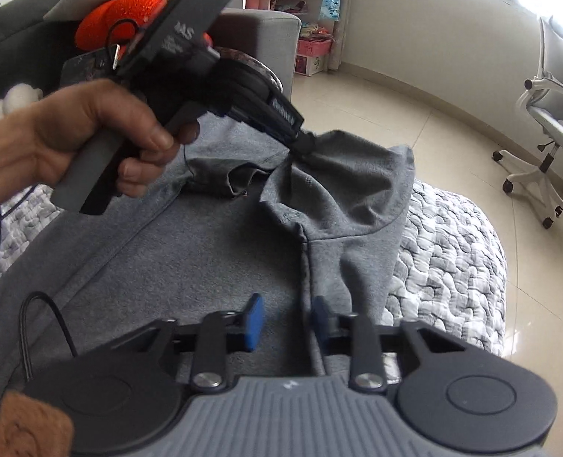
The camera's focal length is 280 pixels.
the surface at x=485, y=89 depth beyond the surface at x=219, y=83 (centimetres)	115.1
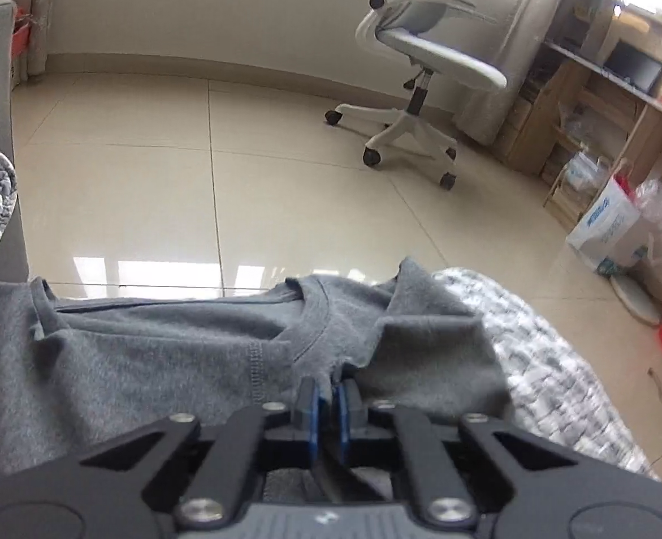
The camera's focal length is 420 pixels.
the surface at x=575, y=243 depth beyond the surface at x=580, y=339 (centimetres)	44.7
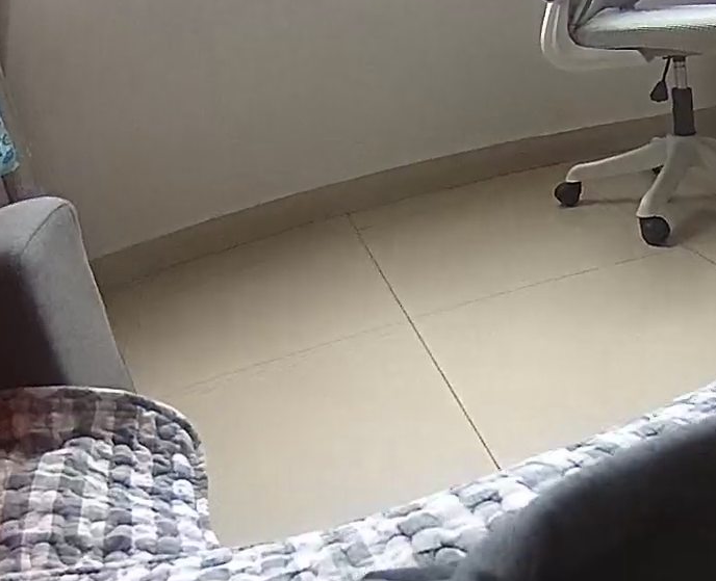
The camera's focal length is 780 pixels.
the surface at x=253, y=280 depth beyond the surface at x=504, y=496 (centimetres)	148.9
